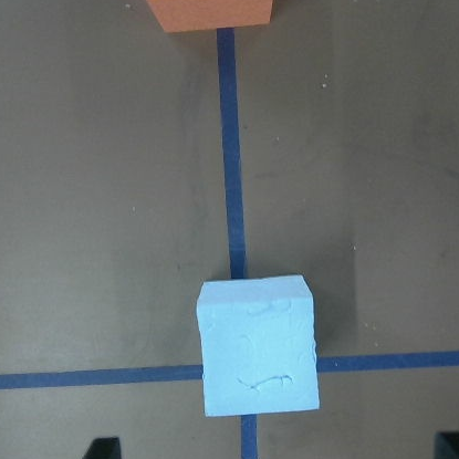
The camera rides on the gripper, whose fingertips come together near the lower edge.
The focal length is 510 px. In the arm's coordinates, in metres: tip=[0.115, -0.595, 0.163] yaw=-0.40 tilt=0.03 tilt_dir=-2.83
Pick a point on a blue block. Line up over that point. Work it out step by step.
Blue block: pixel (257, 344)
Spot straight below the gripper: (265, 353)
Error right in the image ≈ -0.005 m
Error up in the image ≈ 0.004 m
Image right, in the arm's axes = (cos(yaw), sin(yaw)) = (cos(-0.40), sin(-0.40)) = (0.921, -0.389)
Image up, in the arm's axes = (-sin(yaw), cos(yaw)) = (0.389, 0.921)
Move = error right * image right + error up * image up = -0.005 * (0.921, -0.389) + 0.004 * (0.389, 0.921) = (-0.003, 0.006) m
New position = tip + move = (0.115, -0.595) + (-0.003, 0.006) = (0.112, -0.589) m
Length of the move = sqrt((-0.003)^2 + 0.006^2) = 0.007 m
Lined up to begin with (within 0.02 m)? 0.007 < 0.02, so yes
